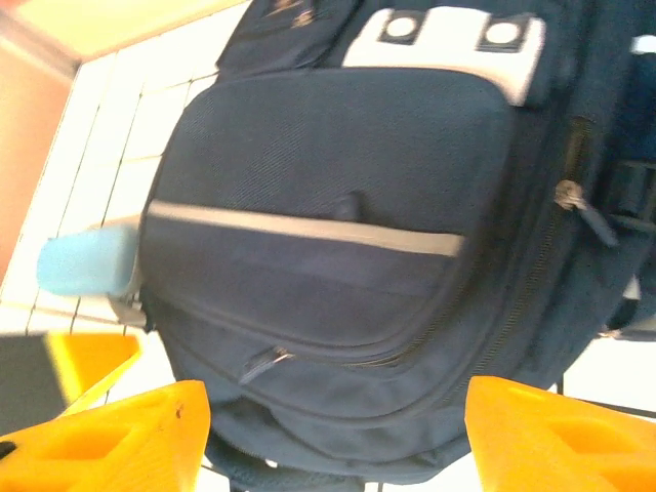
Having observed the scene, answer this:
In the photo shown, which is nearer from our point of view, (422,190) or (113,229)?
(422,190)

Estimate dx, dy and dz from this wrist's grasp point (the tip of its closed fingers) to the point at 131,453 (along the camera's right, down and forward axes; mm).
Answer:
(-32, -4, -32)

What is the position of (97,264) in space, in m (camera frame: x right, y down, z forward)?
(-0.229, 0.015, 0.401)

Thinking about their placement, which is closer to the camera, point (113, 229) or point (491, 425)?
point (491, 425)

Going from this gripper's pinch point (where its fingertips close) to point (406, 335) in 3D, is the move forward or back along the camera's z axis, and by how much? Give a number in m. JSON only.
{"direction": "forward", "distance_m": 0.078}

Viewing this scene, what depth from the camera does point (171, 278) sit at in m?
0.262

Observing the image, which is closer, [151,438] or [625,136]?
[151,438]

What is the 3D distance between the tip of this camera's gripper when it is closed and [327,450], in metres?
0.138

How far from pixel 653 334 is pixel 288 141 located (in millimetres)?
224

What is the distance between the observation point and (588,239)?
195 mm

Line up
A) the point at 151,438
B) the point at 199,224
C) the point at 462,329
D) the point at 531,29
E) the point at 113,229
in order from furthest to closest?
the point at 113,229 > the point at 199,224 > the point at 531,29 > the point at 462,329 > the point at 151,438

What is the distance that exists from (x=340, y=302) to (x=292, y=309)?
0.027m

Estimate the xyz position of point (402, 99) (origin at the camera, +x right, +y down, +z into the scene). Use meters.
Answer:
(0.039, -0.078, 0.209)

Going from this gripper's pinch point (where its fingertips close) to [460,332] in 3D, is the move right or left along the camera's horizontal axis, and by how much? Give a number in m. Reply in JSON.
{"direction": "right", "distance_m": 0.056}

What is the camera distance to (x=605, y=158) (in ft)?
0.644

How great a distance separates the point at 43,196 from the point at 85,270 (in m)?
0.283

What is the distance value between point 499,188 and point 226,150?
0.173 meters

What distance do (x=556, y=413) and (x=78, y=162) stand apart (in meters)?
0.666

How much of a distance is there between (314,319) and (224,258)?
7.6 centimetres

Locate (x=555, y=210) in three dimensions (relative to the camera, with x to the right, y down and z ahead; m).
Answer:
(0.105, -0.018, 0.185)

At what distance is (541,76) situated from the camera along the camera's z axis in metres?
0.204

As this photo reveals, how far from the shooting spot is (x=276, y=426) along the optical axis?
0.231m

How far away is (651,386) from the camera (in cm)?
21.1

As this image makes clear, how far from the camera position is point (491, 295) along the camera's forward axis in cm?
17.8

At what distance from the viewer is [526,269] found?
182 millimetres

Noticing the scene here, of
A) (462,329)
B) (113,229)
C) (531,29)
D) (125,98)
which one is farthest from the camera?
(125,98)

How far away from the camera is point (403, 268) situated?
0.589 ft
